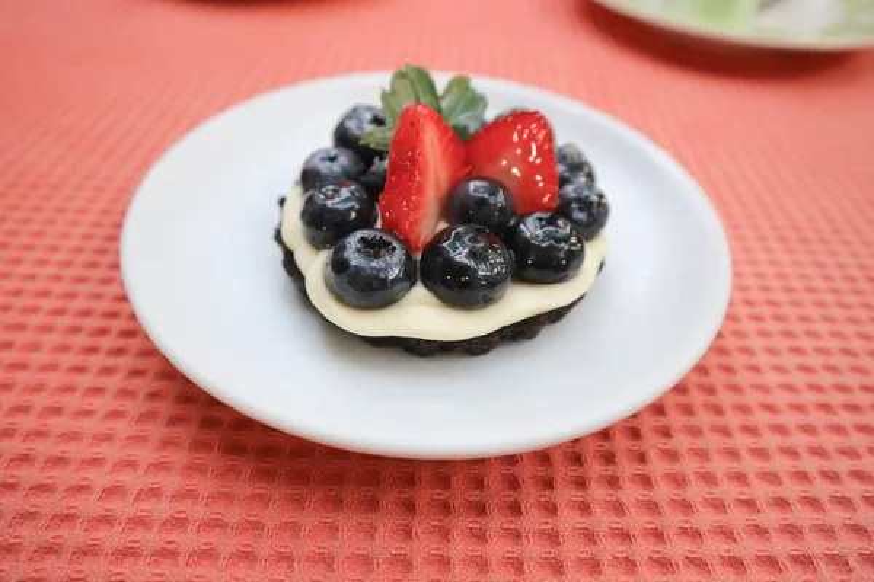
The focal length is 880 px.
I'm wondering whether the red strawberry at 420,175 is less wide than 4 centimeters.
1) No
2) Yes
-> 2
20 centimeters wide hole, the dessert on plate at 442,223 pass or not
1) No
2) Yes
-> 2
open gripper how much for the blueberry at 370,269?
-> 1.9 centimeters
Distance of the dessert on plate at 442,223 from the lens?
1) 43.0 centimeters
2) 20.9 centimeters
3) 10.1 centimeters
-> 2
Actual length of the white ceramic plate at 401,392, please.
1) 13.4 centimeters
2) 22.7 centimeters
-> 1
